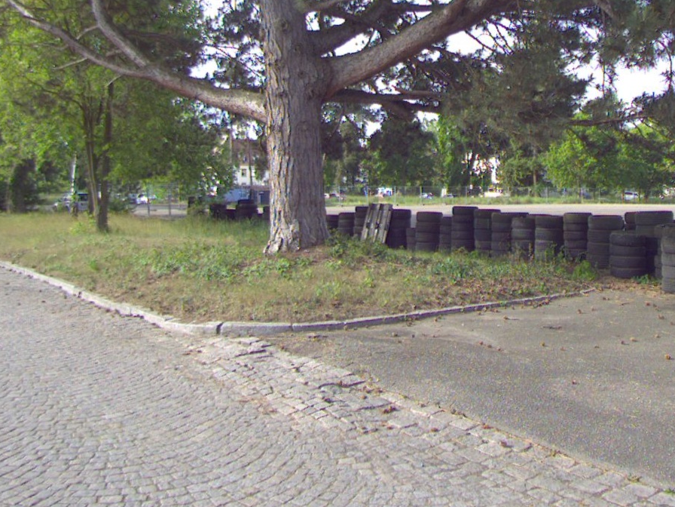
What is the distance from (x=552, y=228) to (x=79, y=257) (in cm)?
913

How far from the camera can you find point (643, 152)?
45.1 ft

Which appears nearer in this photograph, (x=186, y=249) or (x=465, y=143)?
(x=186, y=249)

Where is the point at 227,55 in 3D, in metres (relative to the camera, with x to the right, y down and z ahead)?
(-2.81, -4.89, 18.96)

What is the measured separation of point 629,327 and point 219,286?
16.7 ft

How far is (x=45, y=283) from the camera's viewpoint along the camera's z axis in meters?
12.9

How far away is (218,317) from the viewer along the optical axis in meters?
8.49

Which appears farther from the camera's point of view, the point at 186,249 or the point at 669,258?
the point at 186,249

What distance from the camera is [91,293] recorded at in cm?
1127

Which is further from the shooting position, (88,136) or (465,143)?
(88,136)

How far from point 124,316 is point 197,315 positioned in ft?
4.21

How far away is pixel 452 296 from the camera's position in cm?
966

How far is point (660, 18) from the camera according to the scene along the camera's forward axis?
20.2 feet

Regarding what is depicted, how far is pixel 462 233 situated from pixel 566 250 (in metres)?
3.01

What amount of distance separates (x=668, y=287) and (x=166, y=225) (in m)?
15.8

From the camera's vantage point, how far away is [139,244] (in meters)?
16.4

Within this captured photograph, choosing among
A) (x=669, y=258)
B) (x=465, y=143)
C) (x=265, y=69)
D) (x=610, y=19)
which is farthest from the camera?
(x=465, y=143)

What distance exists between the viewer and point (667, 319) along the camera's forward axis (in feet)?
27.2

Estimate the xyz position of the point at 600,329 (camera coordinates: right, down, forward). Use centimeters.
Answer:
(282, 78, 783)

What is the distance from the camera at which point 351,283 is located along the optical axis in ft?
32.2

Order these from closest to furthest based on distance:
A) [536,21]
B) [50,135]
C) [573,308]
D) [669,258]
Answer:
1. [536,21]
2. [573,308]
3. [669,258]
4. [50,135]

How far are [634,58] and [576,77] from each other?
346 inches

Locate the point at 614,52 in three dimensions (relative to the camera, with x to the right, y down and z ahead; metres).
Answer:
(2.51, -1.75, 6.47)
